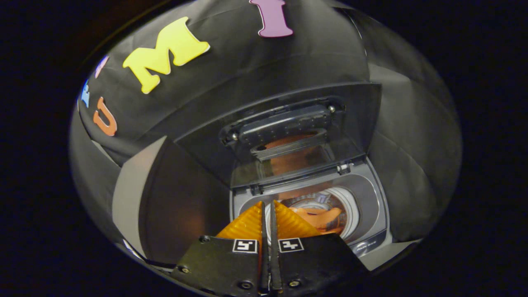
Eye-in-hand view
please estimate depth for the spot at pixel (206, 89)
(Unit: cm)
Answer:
43.6 cm
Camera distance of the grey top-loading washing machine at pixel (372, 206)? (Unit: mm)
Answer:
218 mm
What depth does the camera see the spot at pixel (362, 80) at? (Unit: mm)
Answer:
363 mm
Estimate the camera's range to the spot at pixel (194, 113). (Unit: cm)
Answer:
51.7 cm
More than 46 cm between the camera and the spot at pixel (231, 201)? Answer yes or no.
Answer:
No
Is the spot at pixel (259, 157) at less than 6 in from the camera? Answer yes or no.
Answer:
No
